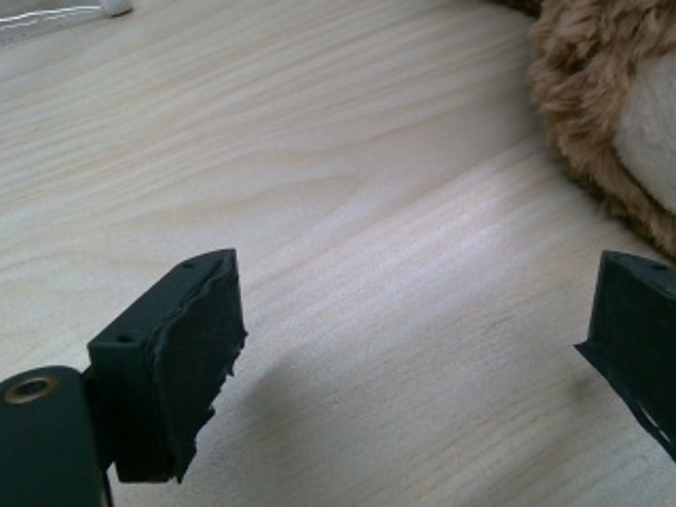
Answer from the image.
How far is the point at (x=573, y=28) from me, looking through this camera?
10.7cm.
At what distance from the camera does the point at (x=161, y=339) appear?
6.6cm.
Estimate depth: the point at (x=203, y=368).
7.8cm.
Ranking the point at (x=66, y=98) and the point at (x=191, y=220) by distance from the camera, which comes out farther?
The point at (x=66, y=98).
